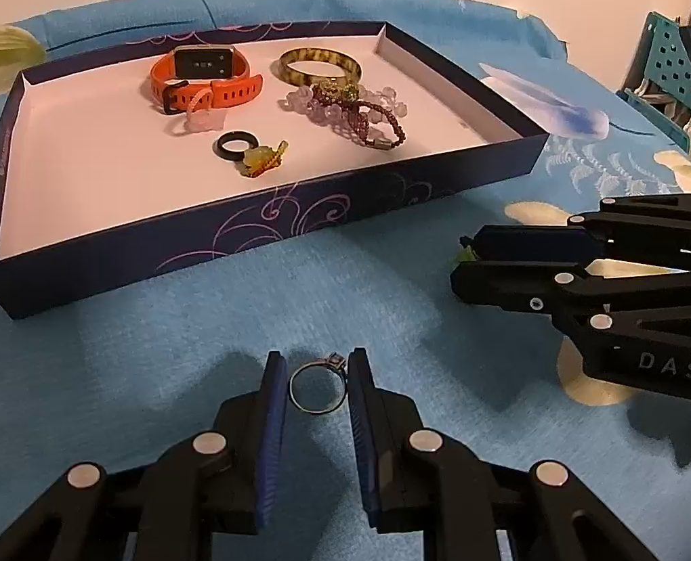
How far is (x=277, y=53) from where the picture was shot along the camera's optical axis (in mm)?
281

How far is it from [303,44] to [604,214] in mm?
251

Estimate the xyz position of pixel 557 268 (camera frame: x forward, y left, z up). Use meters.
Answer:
(0.137, -0.077, 0.003)

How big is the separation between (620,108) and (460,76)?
0.29m

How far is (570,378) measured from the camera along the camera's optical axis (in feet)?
0.51

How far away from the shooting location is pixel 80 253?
0.12 metres

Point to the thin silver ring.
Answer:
(317,389)

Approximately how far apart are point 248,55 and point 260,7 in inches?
3.52

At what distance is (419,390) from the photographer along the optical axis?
14.4 centimetres

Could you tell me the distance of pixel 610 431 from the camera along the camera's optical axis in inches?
5.60

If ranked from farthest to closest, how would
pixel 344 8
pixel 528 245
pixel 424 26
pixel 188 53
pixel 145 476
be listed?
pixel 424 26, pixel 344 8, pixel 188 53, pixel 528 245, pixel 145 476

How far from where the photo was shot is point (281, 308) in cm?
15.4

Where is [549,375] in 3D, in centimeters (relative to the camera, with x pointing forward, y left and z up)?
(15.6, -8.5, -4.0)

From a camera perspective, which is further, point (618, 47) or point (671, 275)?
point (618, 47)

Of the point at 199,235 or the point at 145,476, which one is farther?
the point at 199,235

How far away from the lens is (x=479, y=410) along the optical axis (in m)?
0.14

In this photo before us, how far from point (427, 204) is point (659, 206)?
12.0cm

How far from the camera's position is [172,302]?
0.478 feet
